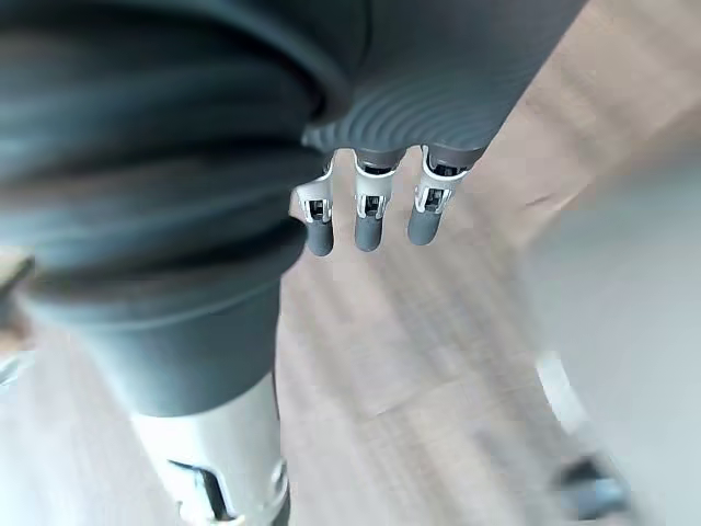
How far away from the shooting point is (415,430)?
59.9cm

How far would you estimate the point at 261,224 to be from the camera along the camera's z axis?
5.8 centimetres

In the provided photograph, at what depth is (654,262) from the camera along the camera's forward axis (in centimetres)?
11.0

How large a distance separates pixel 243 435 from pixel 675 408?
0.130m

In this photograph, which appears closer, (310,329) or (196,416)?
(196,416)

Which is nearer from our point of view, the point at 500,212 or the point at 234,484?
the point at 234,484

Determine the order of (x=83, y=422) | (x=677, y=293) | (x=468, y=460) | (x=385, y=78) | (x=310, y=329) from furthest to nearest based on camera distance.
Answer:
(x=83, y=422) > (x=310, y=329) > (x=468, y=460) > (x=677, y=293) > (x=385, y=78)

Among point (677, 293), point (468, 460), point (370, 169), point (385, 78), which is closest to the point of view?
point (385, 78)

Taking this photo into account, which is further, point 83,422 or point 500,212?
point 83,422

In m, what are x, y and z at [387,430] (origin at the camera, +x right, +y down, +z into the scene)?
(0.084, 0.285, 0.620)

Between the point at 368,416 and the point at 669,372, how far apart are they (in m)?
0.587

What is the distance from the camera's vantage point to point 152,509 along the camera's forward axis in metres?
0.840

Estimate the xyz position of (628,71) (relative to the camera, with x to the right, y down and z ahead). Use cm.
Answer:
(44.9, -32.4, 51.2)

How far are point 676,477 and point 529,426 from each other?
1.639 ft

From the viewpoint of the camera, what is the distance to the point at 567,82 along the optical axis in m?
0.544

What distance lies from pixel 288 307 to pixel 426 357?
1.018 feet

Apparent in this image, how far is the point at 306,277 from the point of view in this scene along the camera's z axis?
716 millimetres

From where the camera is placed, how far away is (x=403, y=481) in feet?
1.969

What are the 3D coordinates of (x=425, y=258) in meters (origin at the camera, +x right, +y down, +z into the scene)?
(0.154, -0.036, 0.615)

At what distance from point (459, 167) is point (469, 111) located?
5.4cm

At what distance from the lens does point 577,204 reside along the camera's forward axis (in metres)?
0.138

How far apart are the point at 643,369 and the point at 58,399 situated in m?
1.411

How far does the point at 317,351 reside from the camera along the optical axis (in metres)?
0.693
